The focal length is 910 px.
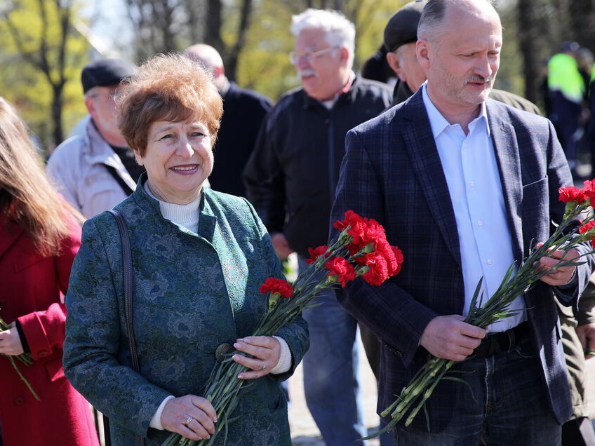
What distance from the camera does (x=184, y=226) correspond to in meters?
2.77

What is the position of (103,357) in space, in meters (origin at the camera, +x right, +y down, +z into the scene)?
(-0.56, 0.39, 2.61)

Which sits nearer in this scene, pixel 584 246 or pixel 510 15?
pixel 584 246

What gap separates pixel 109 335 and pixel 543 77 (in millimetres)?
17687

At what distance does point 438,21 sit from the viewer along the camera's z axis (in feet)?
9.60

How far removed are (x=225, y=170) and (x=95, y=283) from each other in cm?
356

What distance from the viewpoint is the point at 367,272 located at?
2.60 meters

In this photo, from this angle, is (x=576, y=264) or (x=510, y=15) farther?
(x=510, y=15)

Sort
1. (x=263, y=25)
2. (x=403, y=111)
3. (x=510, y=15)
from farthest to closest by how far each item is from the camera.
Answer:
(x=263, y=25) → (x=510, y=15) → (x=403, y=111)

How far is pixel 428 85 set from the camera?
3063 millimetres

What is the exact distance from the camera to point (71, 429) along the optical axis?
11.2 ft

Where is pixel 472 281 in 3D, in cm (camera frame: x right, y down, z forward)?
(55, 19, 291)

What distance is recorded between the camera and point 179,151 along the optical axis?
271 centimetres

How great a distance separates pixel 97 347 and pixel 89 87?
2.69 metres

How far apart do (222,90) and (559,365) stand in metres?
3.47

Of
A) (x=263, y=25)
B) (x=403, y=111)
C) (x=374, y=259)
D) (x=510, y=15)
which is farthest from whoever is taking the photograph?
(x=263, y=25)

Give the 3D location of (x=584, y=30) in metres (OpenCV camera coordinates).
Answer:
(7.51, -5.04, 24.22)

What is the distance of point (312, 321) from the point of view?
501cm

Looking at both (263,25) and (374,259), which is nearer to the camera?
(374,259)

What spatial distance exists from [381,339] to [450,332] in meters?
0.32

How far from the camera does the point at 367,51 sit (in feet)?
126

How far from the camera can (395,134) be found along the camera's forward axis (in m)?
3.01

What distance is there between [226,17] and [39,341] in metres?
35.9
